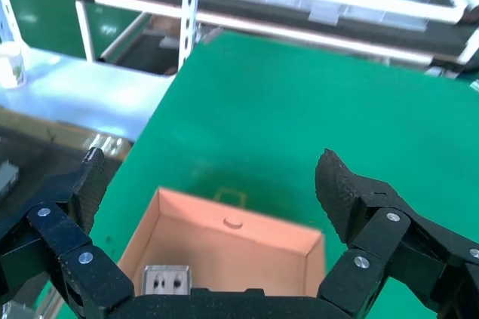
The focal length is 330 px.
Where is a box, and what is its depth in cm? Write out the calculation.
Pixel: (244, 250)
Endpoints: (130, 241), (324, 242)
Span in the image = √((324 - 130)² + (242 - 241)²) = 194 px
Physical span ≈ 20.1 cm
Depth = focal length · physical span / span in the image = 330 · 20.1 / 194 = 34.2 cm
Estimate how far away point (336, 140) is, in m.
0.501
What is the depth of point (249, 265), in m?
0.359
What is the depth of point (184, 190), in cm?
42.5
